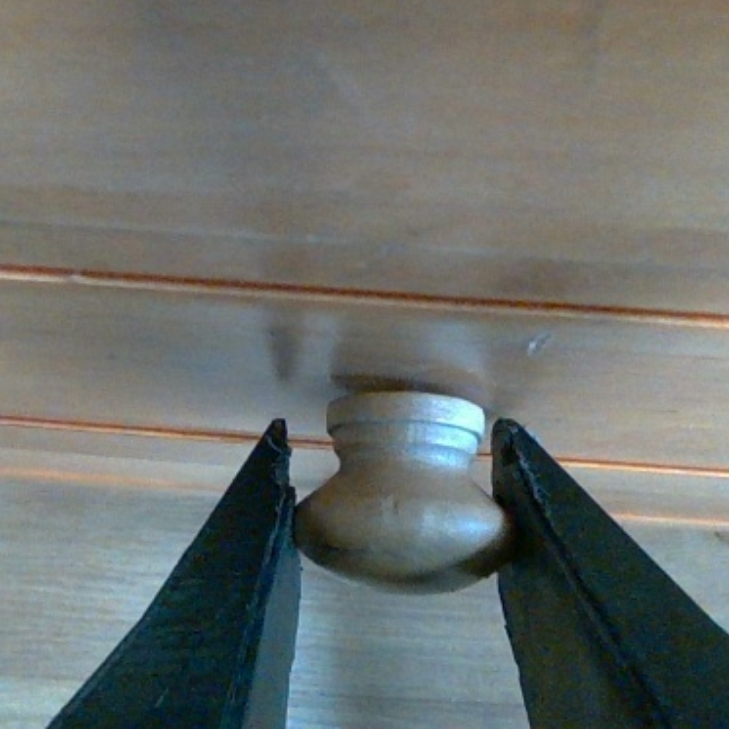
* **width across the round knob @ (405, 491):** 0.019 metres.
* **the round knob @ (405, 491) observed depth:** 0.081 metres.
